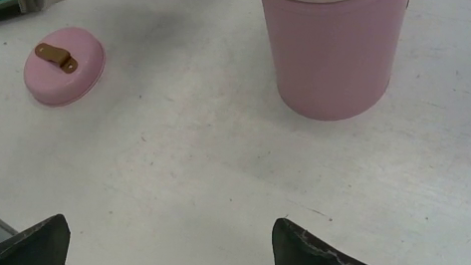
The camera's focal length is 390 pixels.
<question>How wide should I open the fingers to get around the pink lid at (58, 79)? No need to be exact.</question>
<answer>Around 10 centimetres</answer>
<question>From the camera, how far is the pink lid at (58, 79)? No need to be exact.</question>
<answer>Around 47 centimetres</answer>
